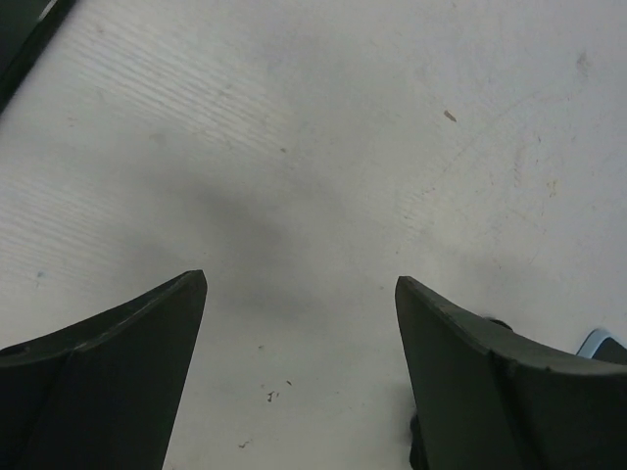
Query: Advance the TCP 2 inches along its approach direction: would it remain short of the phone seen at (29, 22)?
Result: Yes
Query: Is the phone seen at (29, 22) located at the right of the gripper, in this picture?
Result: No
